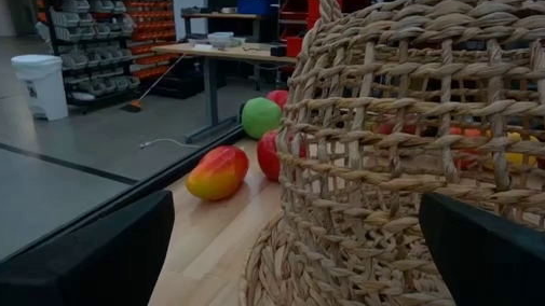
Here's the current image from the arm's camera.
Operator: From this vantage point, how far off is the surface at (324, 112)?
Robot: approx. 18 centimetres
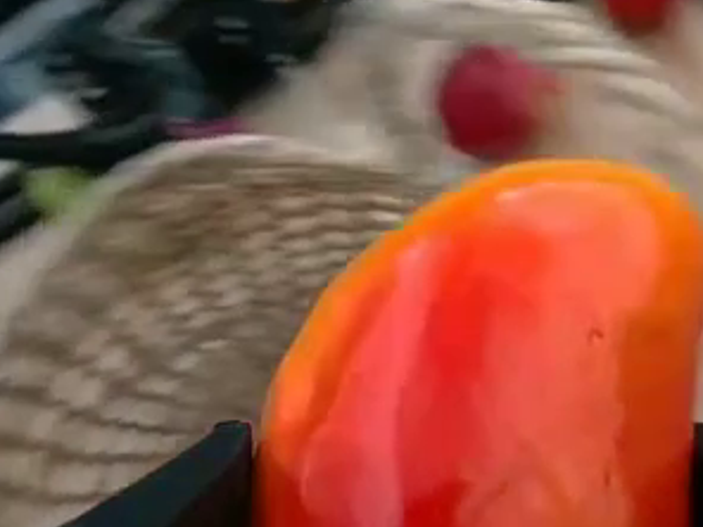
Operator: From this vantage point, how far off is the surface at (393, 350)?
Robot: approx. 9 centimetres
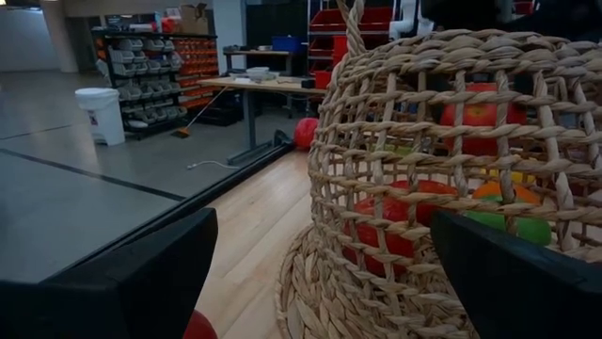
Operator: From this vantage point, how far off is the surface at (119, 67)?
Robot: approx. 312 centimetres
